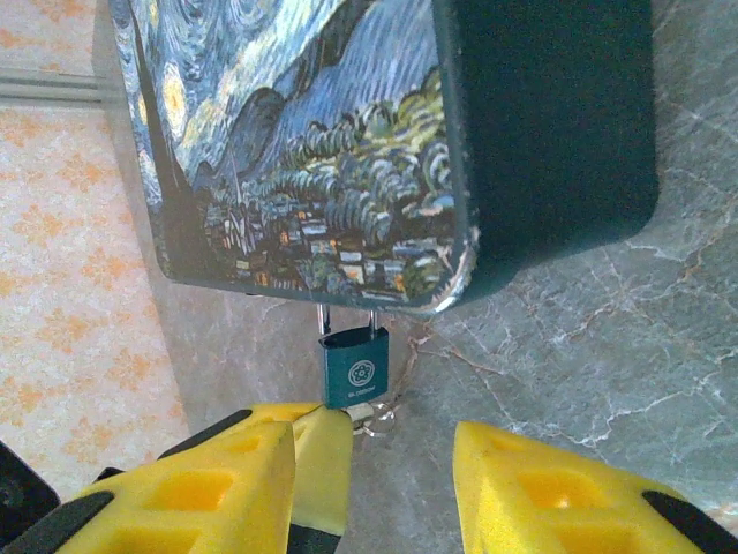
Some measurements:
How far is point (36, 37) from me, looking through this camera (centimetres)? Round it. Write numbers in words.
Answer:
Fifty-five centimetres.
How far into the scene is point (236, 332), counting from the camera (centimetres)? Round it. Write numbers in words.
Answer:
Thirty-five centimetres.
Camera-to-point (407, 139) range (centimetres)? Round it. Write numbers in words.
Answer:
Seven centimetres.
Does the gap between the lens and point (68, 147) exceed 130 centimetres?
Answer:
No.
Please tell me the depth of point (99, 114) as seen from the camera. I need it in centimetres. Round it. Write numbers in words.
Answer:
Sixty-seven centimetres.
